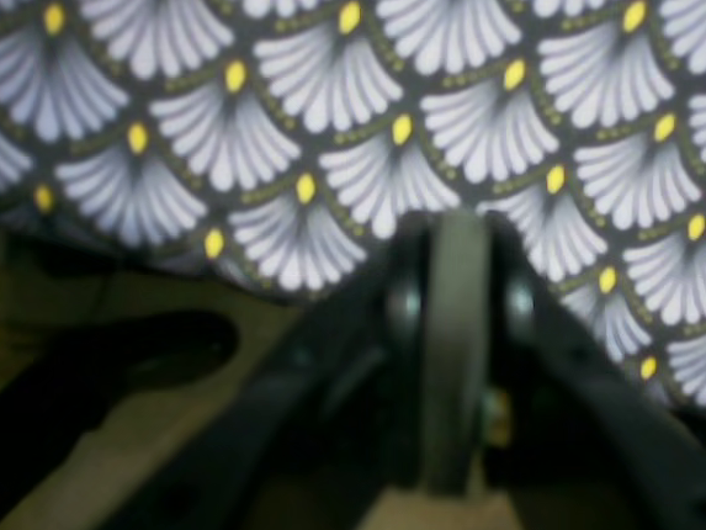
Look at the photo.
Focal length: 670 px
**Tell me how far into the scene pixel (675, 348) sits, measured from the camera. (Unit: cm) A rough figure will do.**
17 centimeters

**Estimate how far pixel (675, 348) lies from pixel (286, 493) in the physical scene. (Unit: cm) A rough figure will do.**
13 centimeters

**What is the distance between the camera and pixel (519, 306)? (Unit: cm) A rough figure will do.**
10 centimeters

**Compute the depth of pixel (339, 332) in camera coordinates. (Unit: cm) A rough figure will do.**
9 centimeters

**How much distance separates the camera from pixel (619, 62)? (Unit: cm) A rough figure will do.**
15 centimeters

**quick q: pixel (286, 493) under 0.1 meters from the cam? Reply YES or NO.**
YES

